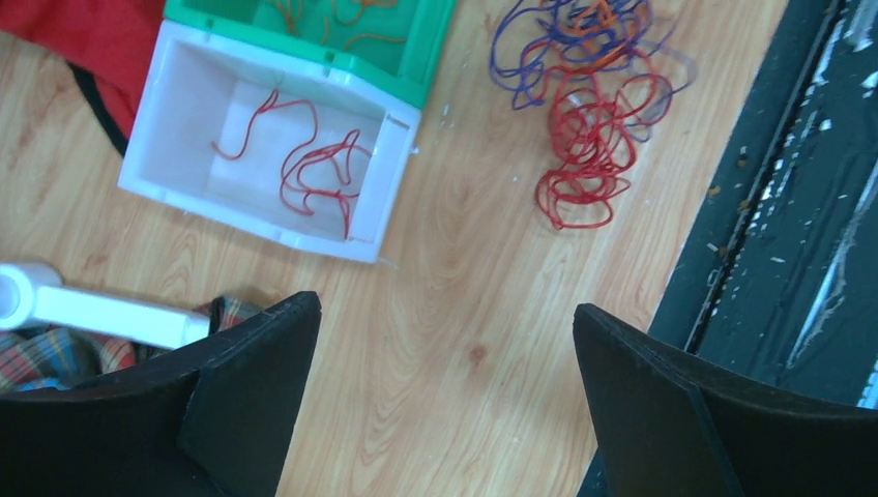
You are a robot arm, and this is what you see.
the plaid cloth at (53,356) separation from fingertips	38 cm
